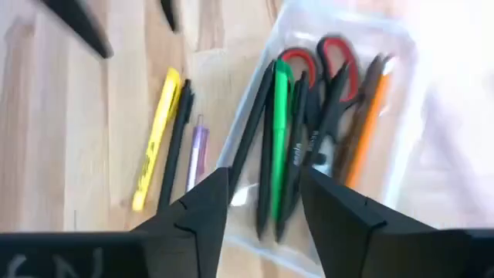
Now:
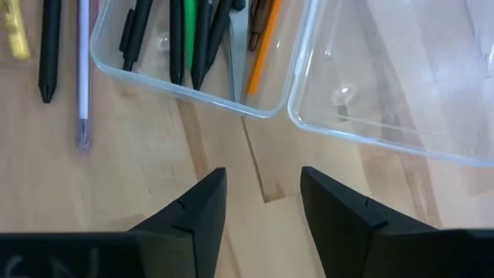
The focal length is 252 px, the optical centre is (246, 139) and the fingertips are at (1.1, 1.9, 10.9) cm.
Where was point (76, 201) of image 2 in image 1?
out of view
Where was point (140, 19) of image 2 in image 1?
[235, 173]
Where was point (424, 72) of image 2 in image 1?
out of view
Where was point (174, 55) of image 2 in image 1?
[261, 205]
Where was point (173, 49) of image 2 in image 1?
[260, 201]
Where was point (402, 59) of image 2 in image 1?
out of view
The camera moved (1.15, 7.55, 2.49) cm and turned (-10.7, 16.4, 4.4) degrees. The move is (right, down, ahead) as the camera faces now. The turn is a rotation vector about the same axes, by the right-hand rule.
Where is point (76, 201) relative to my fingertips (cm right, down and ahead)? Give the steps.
In image 1: out of view, so can't triangulate
Depth by eye ≈ 16.9 cm
Right of the camera ≈ -11.6 cm
Down from the camera ≈ 4.2 cm
From the fingertips = (right, down, depth) - fingertips = (-11.6, 4.2, 16.9) - (1.1, 1.9, 10.9) = (-12.7, 2.3, 6.0) cm
Between the fingers? no
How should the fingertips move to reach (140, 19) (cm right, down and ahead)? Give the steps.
In image 1: (235, 173)
Lens distortion: small
With the camera's turn undone = (235, 173) rotated by (10.7, -16.4, -4.4) degrees = (161, 130)
Disparity in y = 130 - 19 = 111 px
Pixels from centre = 130 - 139 = -9 px
Depth = (focal length * move down - pixels from centre * move ahead) / disparity = (252 * 7.55 - (-9) * 2.49) / 111 = (1902.6 - (-22.41)) / 111 = 1925.01 / 111 = 17.3 cm
Right of the camera ≈ -7.4 cm
Down from the camera ≈ -8.4 cm
From the fingertips = (right, down, depth) - fingertips = (-7.4, -8.4, 17.3) - (1.1, 1.9, 10.9) = (-8.5, -10.3, 6.4) cm
Between the fingers? no
